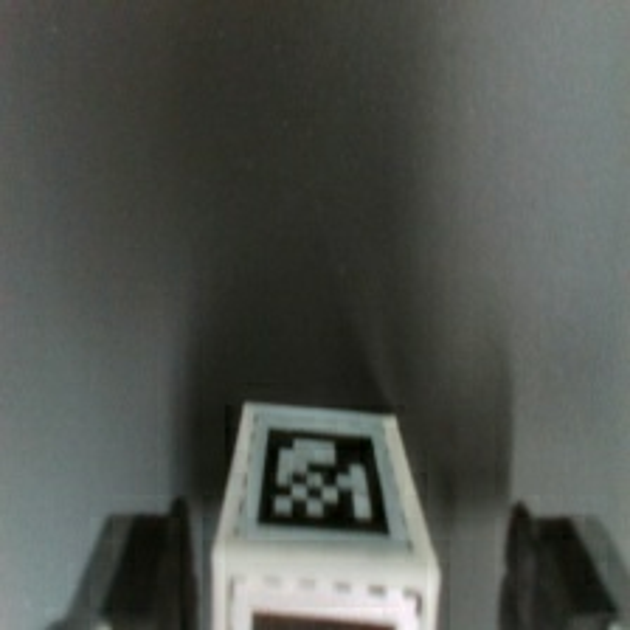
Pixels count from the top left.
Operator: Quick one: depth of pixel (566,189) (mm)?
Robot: 86 millimetres
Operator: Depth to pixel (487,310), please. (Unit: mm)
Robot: 89 millimetres
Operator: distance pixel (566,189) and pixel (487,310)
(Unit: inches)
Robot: 0.8 inches
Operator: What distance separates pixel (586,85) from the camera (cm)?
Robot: 8.4 centimetres
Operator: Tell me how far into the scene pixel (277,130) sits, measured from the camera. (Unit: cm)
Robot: 8.3 centimetres
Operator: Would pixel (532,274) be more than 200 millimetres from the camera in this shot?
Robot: no
